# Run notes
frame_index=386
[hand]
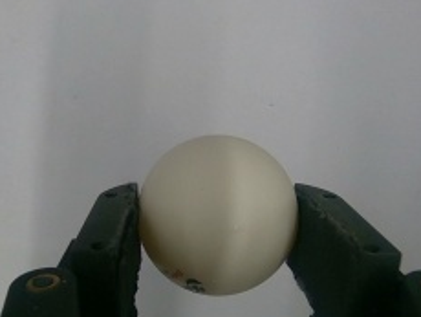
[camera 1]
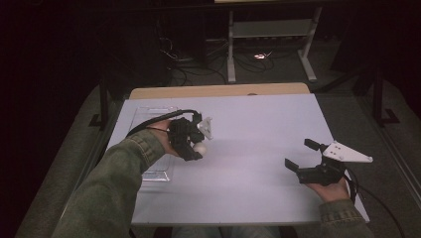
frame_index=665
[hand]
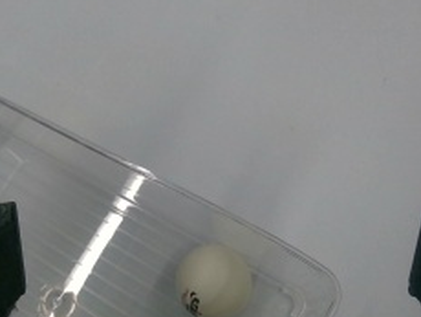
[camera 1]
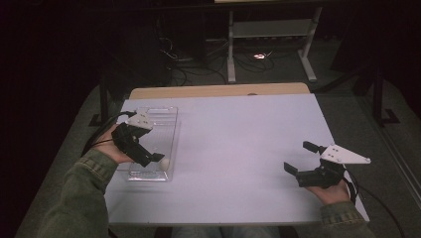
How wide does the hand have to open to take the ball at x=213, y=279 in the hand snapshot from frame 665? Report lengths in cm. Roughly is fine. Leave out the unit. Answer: 4
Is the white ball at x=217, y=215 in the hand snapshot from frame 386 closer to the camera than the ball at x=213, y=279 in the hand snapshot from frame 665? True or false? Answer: True
